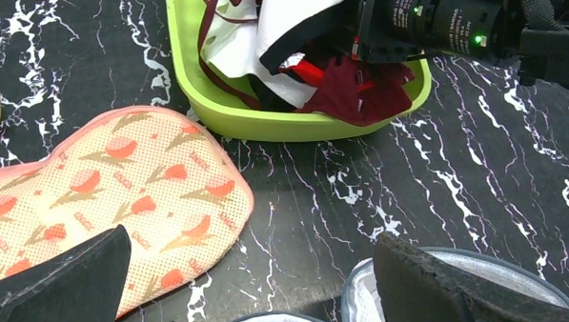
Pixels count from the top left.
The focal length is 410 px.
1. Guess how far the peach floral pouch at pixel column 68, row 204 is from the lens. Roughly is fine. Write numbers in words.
thirty-six centimetres
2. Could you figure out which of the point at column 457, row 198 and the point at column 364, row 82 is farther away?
the point at column 457, row 198
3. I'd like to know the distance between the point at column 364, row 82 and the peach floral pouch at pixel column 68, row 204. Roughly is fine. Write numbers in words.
twenty-nine centimetres
